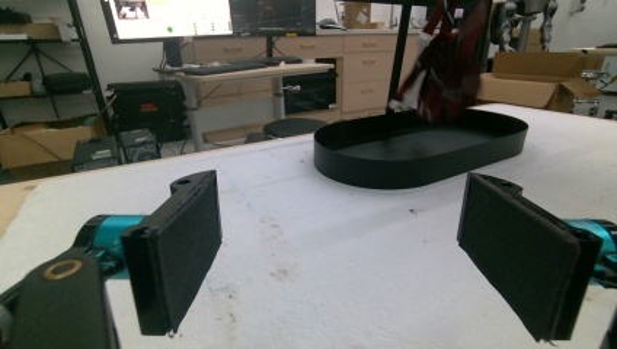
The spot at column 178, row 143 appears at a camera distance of 9 ft.
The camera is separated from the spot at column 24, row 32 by 8 ft.
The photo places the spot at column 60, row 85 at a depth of 8 ft.
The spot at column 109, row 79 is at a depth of 9 ft.
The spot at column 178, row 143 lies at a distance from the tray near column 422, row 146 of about 8 ft.
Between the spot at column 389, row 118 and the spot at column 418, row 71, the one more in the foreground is the spot at column 418, row 71.
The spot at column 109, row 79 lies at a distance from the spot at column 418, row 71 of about 10 ft.
